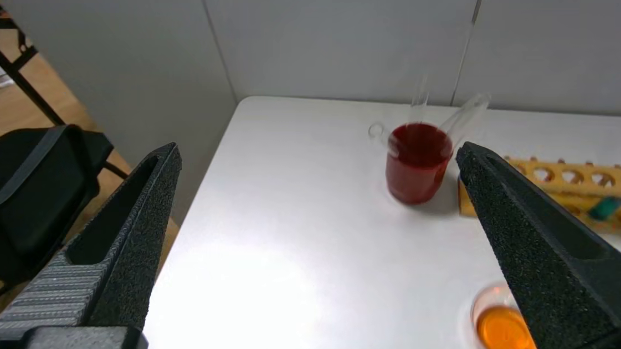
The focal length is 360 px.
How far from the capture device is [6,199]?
2.737 feet

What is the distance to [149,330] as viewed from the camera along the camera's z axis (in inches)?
17.54

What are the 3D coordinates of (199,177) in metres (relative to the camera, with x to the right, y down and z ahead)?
(-0.318, 0.008, 1.010)

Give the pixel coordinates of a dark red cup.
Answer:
[417,162]

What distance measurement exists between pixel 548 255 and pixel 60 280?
0.344ft

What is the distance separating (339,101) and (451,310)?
1.309 feet

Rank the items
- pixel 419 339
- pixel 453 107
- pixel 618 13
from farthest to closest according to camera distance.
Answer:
pixel 453 107 → pixel 618 13 → pixel 419 339

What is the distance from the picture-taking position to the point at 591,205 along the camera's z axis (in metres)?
0.465

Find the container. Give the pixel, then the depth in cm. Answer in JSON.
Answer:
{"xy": [502, 327], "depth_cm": 41.1}

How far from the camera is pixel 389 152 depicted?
1.533ft

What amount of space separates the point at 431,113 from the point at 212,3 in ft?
1.348

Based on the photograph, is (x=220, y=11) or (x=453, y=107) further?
(x=453, y=107)

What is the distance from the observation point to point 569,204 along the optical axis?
47.7 cm

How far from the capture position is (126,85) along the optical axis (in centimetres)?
76.4

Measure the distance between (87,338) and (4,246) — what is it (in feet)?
3.770

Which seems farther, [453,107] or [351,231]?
[453,107]

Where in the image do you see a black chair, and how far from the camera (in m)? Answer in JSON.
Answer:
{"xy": [14, 201], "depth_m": 0.867}

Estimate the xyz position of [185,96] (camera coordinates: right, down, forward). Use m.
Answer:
(-0.272, -0.169, 0.757)

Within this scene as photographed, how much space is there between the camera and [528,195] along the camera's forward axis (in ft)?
0.317

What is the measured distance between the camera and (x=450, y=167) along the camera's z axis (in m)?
0.552
